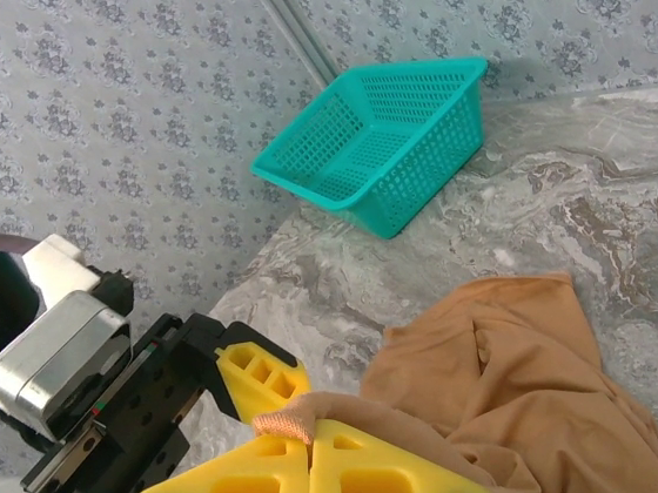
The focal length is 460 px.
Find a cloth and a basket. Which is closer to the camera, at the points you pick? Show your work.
Cloth: at (494, 389), depth ≈ 35.2 cm
Basket: at (374, 148), depth ≈ 78.3 cm
Comparison: 35.2 < 78.3
Closer to the camera: cloth
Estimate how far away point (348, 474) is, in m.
0.071
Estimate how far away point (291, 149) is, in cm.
80.7
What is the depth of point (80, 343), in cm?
15.2
